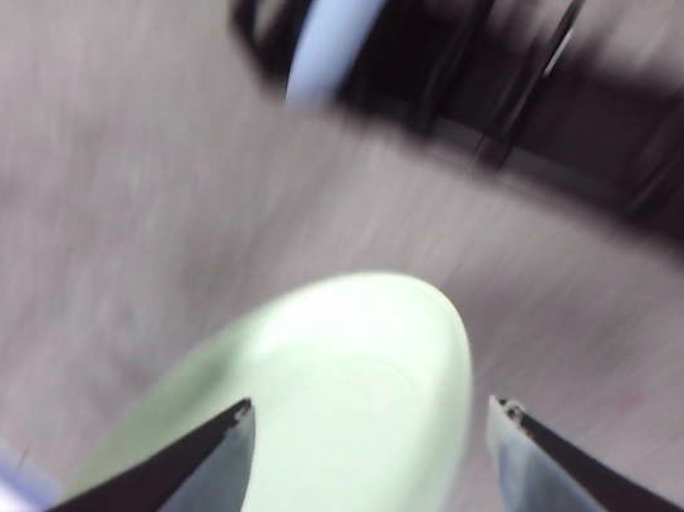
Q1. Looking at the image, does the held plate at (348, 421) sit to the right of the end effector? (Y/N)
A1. N

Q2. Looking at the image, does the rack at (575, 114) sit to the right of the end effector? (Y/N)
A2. Y

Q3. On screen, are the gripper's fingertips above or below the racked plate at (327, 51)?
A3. Below

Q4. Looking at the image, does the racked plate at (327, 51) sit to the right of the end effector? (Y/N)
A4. N

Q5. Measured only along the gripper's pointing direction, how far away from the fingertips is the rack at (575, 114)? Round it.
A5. About 35 centimetres

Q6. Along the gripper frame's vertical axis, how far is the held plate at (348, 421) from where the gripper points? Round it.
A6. 8 centimetres down

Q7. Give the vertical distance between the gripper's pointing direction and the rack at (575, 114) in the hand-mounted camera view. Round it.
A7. 5 centimetres up

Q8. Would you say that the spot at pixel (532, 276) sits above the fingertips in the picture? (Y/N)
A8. Y

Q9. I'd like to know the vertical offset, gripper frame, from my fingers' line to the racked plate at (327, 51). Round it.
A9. 9 centimetres up

